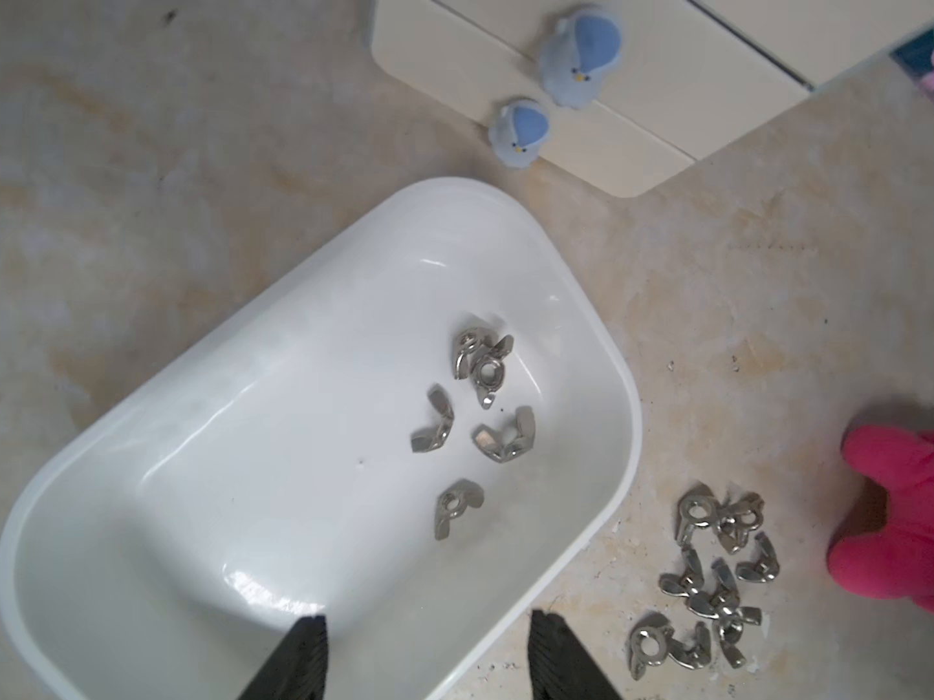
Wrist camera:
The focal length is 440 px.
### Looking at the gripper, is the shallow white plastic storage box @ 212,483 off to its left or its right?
left

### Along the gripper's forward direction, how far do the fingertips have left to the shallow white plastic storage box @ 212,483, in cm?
about 10.9 cm

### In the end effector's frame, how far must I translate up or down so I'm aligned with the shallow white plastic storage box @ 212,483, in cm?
down: 4.7 cm

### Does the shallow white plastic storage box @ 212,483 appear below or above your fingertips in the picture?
above

